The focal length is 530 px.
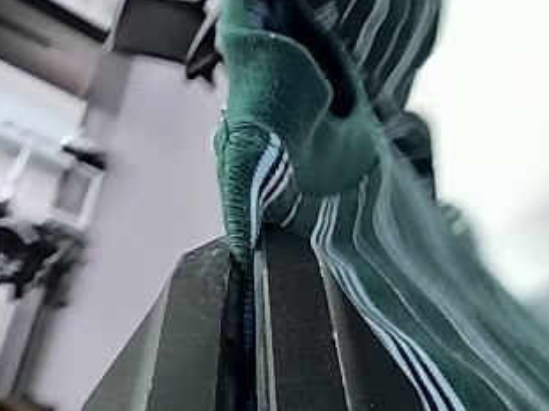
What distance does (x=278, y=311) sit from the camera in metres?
0.069

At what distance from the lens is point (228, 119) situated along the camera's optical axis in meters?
0.099

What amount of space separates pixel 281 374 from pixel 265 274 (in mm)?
18

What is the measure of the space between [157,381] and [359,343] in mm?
25

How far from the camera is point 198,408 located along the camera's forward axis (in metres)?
0.057

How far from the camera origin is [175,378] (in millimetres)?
60

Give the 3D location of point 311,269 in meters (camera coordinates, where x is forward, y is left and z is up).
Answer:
(0.078, -0.005, -0.009)

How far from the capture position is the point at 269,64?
10.5cm

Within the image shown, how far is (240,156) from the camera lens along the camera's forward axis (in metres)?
0.093

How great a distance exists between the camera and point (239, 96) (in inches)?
3.97

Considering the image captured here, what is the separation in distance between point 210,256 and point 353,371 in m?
0.028

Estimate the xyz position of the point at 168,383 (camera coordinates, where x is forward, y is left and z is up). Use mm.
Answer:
(60, 12, -21)

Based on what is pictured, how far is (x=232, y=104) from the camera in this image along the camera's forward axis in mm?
100

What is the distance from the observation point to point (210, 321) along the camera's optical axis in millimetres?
68

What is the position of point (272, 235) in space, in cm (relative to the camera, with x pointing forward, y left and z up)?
(8.4, 0.0, -0.5)
